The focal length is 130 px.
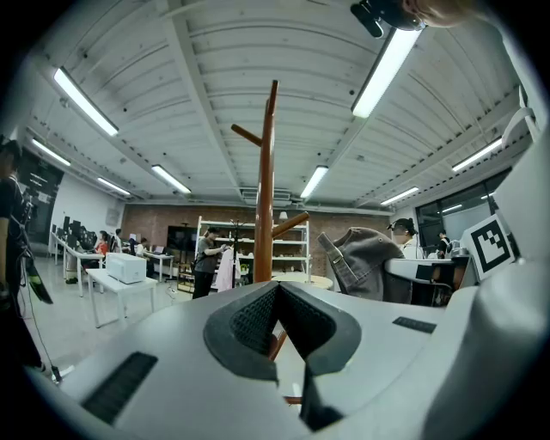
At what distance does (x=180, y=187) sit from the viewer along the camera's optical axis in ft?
8.203

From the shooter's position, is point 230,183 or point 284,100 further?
point 230,183

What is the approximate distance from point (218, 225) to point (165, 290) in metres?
2.172

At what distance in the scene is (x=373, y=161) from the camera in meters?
2.034

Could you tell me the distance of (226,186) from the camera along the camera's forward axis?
10.855 feet

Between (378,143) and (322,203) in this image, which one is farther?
(322,203)

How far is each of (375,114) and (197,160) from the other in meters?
2.941

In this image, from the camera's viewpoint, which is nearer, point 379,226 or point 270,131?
point 270,131

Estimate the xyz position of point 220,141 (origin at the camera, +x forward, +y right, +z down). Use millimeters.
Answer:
(1700, -840, -1168)

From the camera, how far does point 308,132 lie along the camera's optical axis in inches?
64.49

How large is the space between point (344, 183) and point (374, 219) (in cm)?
239.6

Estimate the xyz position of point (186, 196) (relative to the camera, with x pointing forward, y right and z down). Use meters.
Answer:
(3.521, -2.756, -0.691)

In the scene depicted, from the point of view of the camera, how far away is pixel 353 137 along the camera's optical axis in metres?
1.422

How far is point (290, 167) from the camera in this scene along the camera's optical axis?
2.516 m

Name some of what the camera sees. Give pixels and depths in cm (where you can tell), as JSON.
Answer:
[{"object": "cap", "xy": [365, 257]}, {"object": "stand", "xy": [265, 198], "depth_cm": 23.7}]

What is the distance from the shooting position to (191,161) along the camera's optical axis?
223.1cm

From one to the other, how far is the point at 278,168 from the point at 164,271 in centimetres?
451.6

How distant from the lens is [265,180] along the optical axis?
24.6 cm
